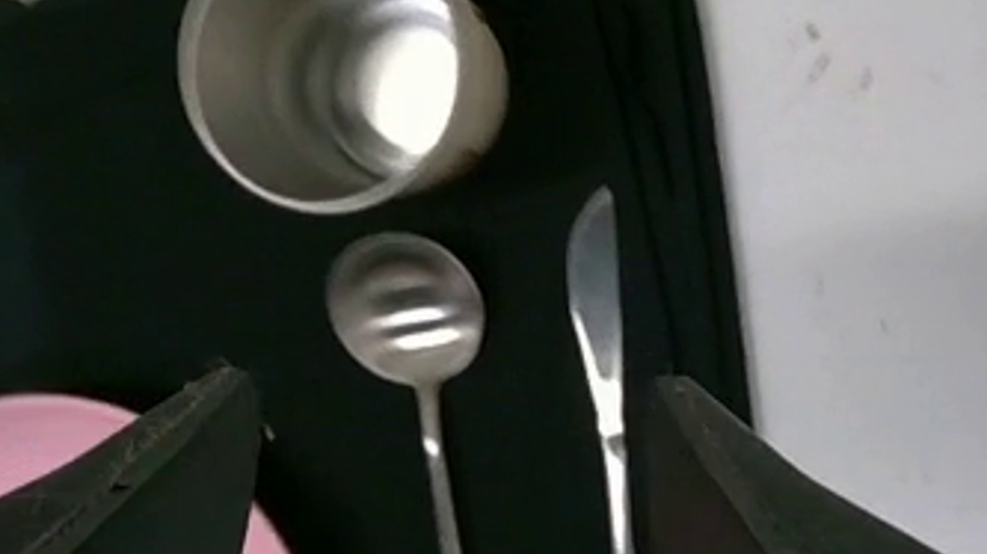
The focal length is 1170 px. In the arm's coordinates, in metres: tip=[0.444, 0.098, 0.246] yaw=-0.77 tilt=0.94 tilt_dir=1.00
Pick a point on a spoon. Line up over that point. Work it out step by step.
Spoon: pixel (401, 297)
Going straight down, the gripper lands at: (656, 345)
Offset right in the image ≈ -0.078 m
Offset up in the image ≈ 0.014 m
Image right, in the arm's axes = (cos(yaw), sin(yaw)) = (cos(-0.77), sin(-0.77)) = (0.718, -0.696)
Image up, in the arm's axes = (-sin(yaw), cos(yaw)) = (0.696, 0.718)
Move = offset right × image right + offset up × image up = -0.078 × (0.718, -0.696) + 0.014 × (0.696, 0.718) = (-0.046, 0.064) m
New position = tip + move = (0.444, 0.098) + (-0.046, 0.064) = (0.398, 0.162) m
Length of the move = √((-0.046)² + 0.064²) = 0.079 m
Lined up before moving (within 0.02 m)? 0.079 ≥ 0.02, so no
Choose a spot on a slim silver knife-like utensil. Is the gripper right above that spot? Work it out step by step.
Slim silver knife-like utensil: pixel (594, 282)
Going straight down, the gripper lands at: (656, 345)
Offset right in the image ≈ -0.020 m
Offset up in the image ≈ 0.019 m
Image right, in the arm's axes = (cos(yaw), sin(yaw)) = (cos(-0.77), sin(-0.77)) = (0.718, -0.696)
Image up, in the arm's axes = (-sin(yaw), cos(yaw)) = (0.696, 0.718)
Move = offset right × image right + offset up × image up = -0.020 × (0.718, -0.696) + 0.019 × (0.696, 0.718) = (-0.001, 0.028) m
New position = tip + move = (0.444, 0.098) + (-0.001, 0.028) = (0.443, 0.126) m
Length of the move = √((-0.001)² + 0.028²) = 0.028 m
Lined up (within 0.02 m)? 0.028 ≥ 0.02, so no
